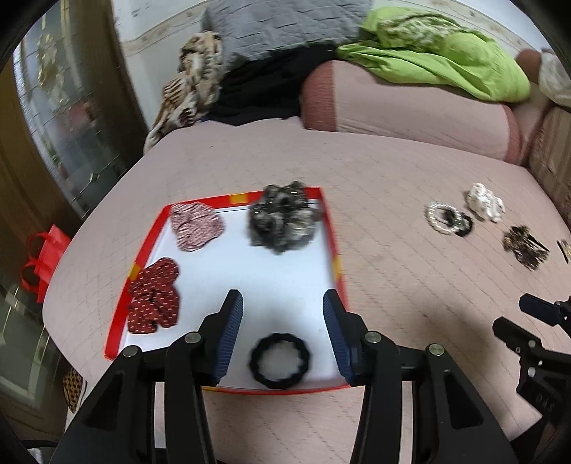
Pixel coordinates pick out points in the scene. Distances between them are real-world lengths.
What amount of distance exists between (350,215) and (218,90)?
26.26 inches

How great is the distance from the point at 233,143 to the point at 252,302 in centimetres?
44.6

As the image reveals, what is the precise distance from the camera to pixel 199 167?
466 mm

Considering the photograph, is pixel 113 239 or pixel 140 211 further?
pixel 140 211

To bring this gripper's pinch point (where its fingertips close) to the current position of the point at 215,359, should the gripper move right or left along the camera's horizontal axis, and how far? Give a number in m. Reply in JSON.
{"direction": "left", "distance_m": 0.024}

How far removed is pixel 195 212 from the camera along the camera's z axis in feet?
0.996

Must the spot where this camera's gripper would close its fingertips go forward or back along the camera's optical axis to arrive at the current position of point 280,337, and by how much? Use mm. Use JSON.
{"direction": "forward", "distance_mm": 65}

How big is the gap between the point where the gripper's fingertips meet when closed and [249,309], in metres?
0.105

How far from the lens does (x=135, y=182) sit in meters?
0.495

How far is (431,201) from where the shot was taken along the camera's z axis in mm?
319

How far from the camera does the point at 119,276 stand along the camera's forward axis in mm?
274

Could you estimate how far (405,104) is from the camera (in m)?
0.457

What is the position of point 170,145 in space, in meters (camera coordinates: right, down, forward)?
(-0.365, -0.302, 0.597)

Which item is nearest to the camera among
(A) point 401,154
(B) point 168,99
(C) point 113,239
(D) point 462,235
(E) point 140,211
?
(D) point 462,235

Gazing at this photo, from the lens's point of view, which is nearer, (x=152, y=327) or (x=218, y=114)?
(x=152, y=327)

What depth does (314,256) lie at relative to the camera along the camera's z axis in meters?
0.262

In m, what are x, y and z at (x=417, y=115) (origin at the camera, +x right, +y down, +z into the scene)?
(0.377, -0.350, 0.461)

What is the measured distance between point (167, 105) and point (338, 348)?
872mm

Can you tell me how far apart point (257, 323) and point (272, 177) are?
0.909 ft

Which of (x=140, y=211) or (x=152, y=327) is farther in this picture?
(x=140, y=211)

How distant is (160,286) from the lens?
0.221m

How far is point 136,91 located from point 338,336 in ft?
4.163

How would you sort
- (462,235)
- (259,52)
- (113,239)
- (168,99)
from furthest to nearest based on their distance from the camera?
(168,99) → (259,52) → (113,239) → (462,235)

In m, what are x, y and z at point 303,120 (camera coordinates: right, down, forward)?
(0.061, -0.366, 0.607)

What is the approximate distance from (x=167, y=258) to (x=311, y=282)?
0.180 metres

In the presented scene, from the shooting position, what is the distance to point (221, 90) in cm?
61.9

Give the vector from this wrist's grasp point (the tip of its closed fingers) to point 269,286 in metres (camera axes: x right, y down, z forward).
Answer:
(-0.016, 0.017, 0.108)
